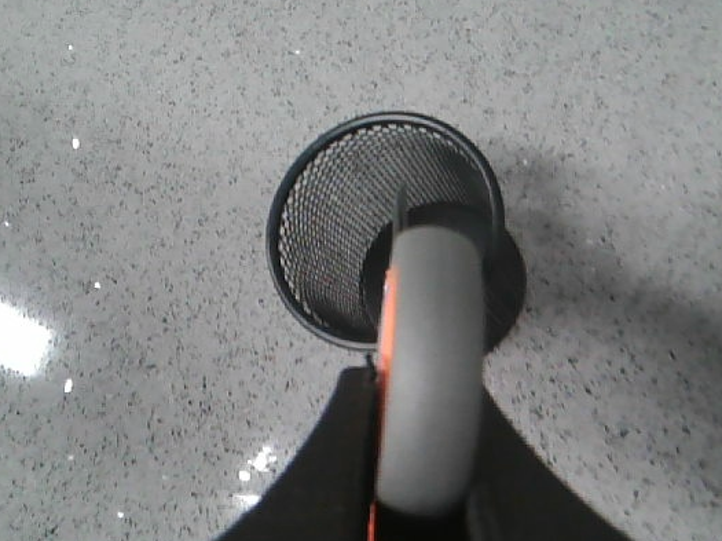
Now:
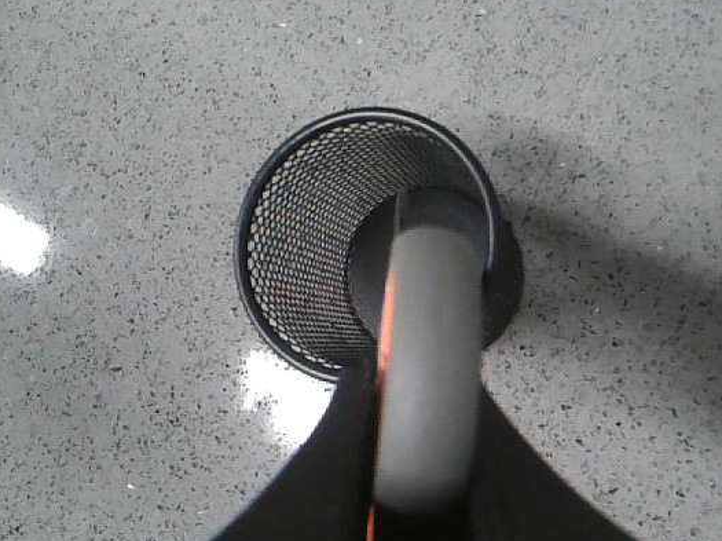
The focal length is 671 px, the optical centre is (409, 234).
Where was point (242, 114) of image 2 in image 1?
[264, 130]
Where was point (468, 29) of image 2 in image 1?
[460, 41]
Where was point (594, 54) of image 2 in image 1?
[572, 53]
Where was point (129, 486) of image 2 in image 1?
[164, 477]
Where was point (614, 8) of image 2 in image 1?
[585, 15]
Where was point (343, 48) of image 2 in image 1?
[351, 67]
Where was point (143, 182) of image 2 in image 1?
[174, 195]
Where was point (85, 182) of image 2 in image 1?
[121, 200]
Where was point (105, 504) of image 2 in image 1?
[140, 497]
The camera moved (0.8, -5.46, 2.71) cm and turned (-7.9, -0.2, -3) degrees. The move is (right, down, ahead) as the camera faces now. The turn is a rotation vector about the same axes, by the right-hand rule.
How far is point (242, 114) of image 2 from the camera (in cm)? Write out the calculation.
Same point in image 1: (264, 130)
Lens distortion: small
Corrected for the turn = (264, 130) rotated by (7.9, 0.2, 3) degrees = (270, 25)
Disparity in y = 25 - 114 = -89 px
Pixels from centre = 25 - 234 = -209 px
Depth = (focal length * move down - pixels from centre * move ahead) / disparity = (671 * (-5.46) - (-209) * 2.71) / (-89) = (-3663.66 - (-566.39)) / (-89) = -3097.27 / (-89) = 34.8 cm
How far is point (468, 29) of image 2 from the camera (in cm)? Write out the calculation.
Same point in image 1: (460, 41)
Lens distortion: small
Corrected for the turn = (460, 41) rotated by (7.9, 0.2, 3) degrees = (478, -61)
Disparity in y = -61 - 29 = -90 px
Pixels from centre = -61 - 234 = -295 px
Depth = (focal length * move down - pixels from centre * move ahead) / disparity = (671 * (-5.46) - (-295) * 2.71) / (-90) = (-3663.66 - (-799.45)) / (-90) = -2864.21 / (-90) = 31.8 cm
